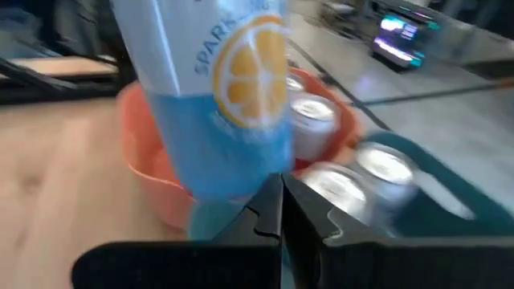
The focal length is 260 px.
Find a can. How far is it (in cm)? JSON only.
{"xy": [315, 111], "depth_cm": 33.1}
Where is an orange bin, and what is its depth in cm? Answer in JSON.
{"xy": [145, 156], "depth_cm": 37.7}
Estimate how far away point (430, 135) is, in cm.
202.0
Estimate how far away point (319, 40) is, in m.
3.241
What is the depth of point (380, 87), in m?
2.499
